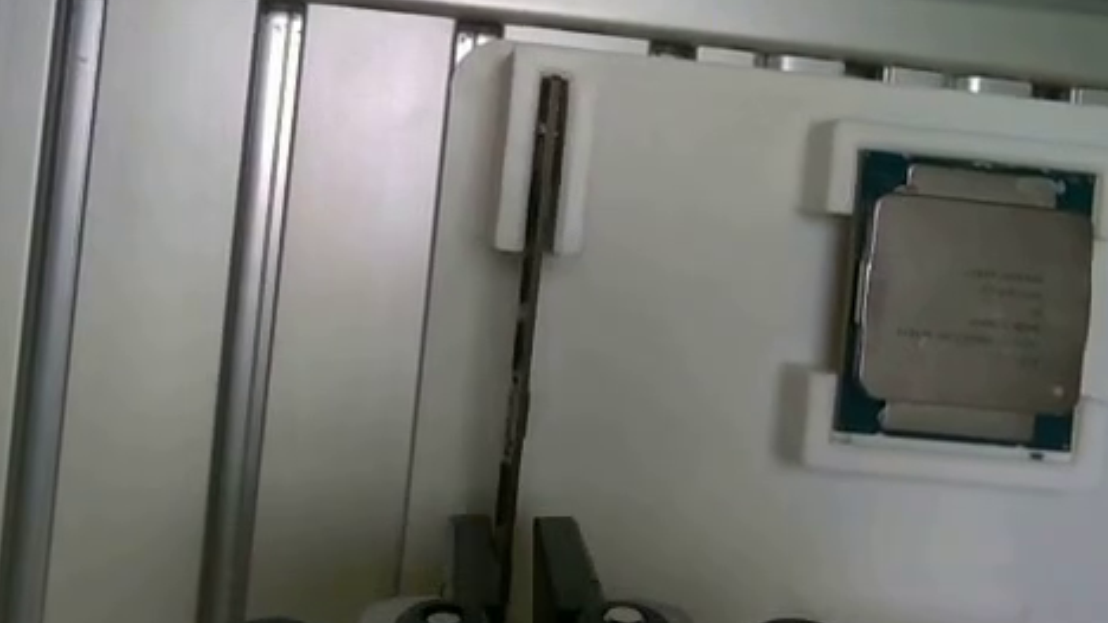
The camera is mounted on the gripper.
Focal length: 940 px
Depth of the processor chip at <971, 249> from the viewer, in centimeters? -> About 17.0 cm
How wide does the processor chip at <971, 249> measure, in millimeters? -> About 44 mm
